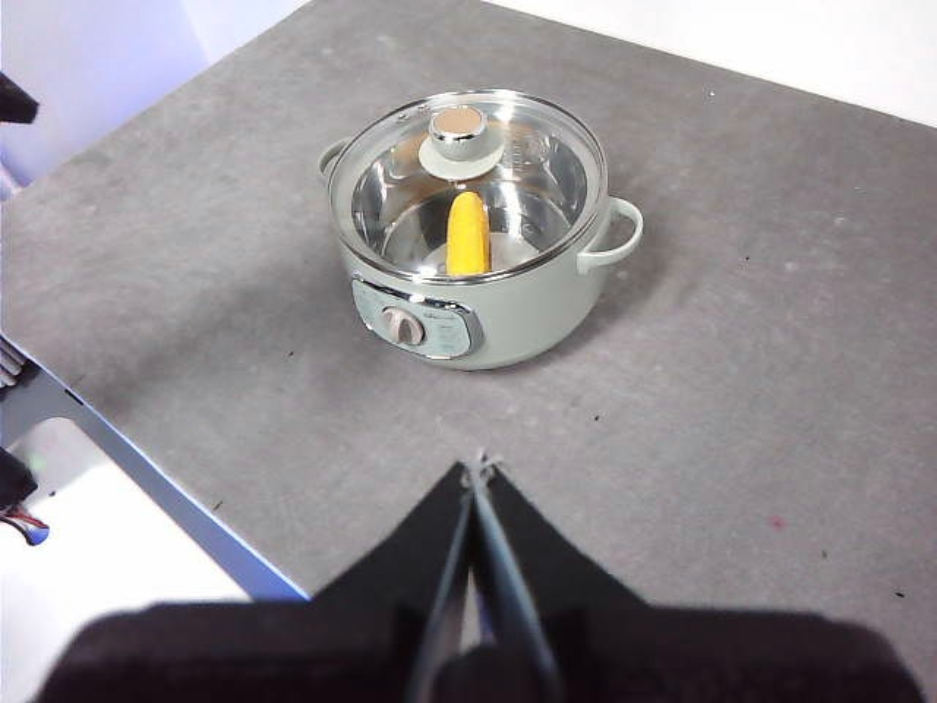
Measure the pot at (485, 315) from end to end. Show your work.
Actual span ≈ 24.3 cm
Edge pixels: (353, 297), (604, 154)
Span in pixels = √((604 - 353)² + (297 - 154)²) = 289 px
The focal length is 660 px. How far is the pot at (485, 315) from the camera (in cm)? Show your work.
Distance = focal length · actual span / span in pixels = 660 · 24.3 / 289 = 55.5 cm
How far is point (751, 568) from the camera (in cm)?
48.4
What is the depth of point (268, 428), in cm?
59.2
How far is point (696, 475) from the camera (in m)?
0.53
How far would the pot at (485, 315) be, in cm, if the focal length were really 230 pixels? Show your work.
Distance = focal length · actual span / span in pixels = 230 · 24.3 / 289 = 19.3 cm
